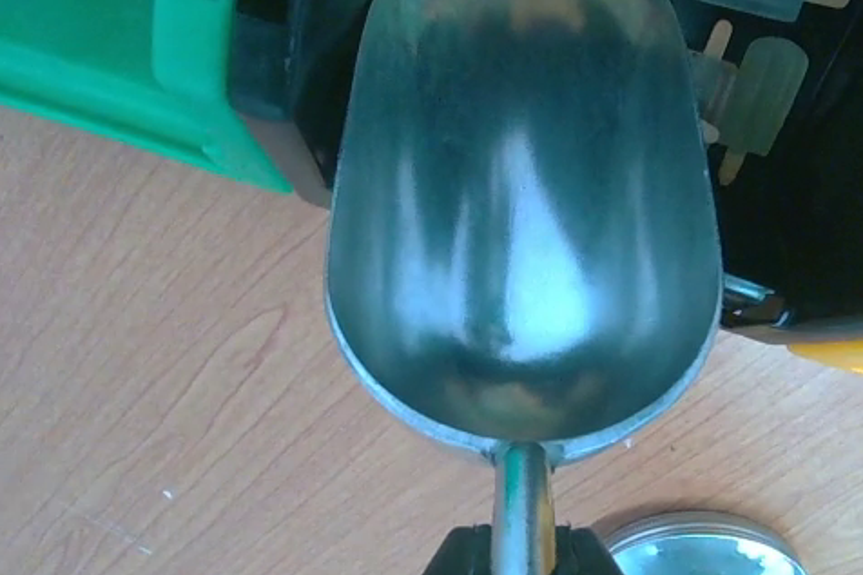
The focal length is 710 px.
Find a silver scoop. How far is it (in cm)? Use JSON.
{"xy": [523, 236], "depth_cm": 9.8}
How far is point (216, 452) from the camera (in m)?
0.26
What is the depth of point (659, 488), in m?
0.25
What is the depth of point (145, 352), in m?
0.23
